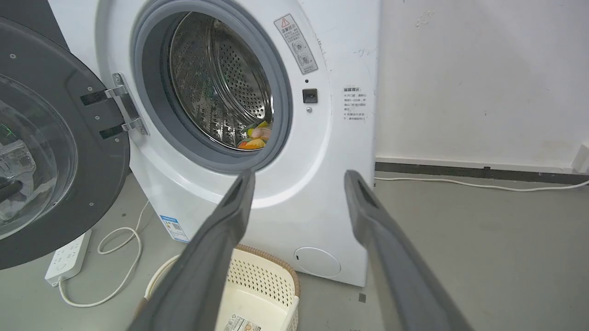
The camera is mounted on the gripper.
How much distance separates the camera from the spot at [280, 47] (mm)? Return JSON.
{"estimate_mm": 322}
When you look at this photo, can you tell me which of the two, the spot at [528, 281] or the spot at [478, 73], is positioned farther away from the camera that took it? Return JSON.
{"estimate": "spot at [478, 73]"}
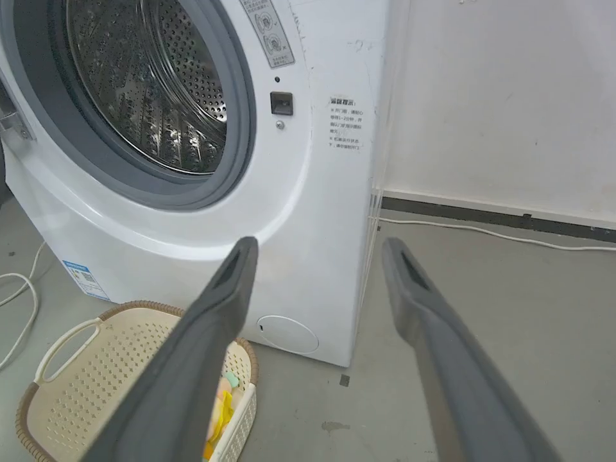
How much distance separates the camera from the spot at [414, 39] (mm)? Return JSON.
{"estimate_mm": 663}
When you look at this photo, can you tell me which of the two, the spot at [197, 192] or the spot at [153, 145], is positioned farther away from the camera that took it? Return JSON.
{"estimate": "spot at [153, 145]"}
